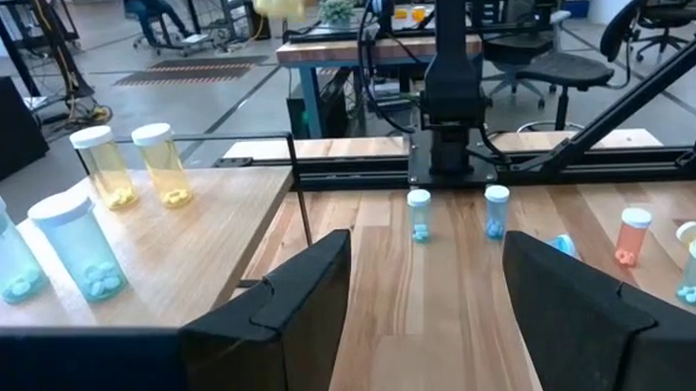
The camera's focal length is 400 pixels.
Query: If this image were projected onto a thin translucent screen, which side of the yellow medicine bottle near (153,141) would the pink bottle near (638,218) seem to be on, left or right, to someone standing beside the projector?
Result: right
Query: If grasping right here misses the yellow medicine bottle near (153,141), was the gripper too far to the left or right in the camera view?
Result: right
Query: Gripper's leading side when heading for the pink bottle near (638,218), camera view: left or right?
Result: right
